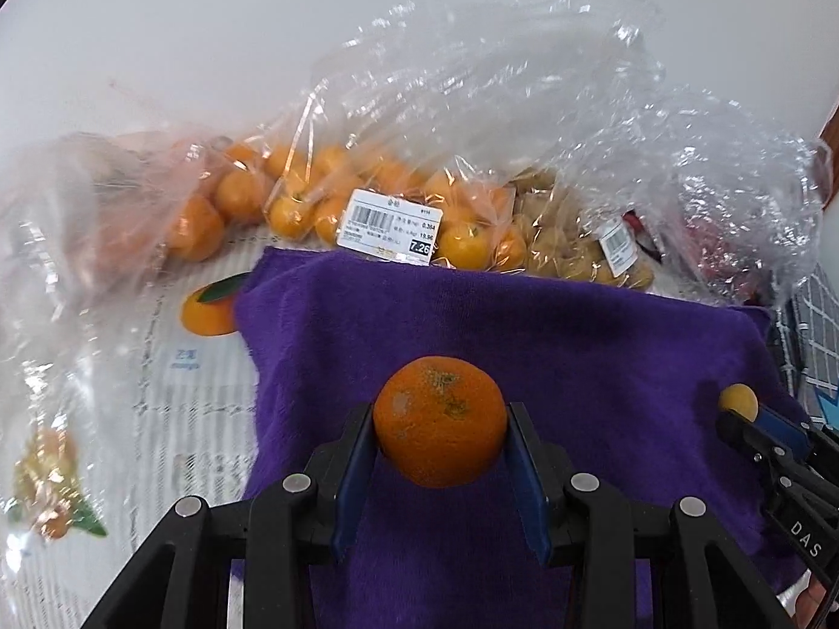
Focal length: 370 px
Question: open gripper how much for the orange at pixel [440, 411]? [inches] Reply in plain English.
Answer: Somewhere near 1.5 in.

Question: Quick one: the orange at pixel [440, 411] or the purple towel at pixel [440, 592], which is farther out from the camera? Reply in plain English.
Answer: The purple towel is further.

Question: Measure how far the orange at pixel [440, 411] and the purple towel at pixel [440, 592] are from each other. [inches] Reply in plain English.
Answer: approx 3.7 in

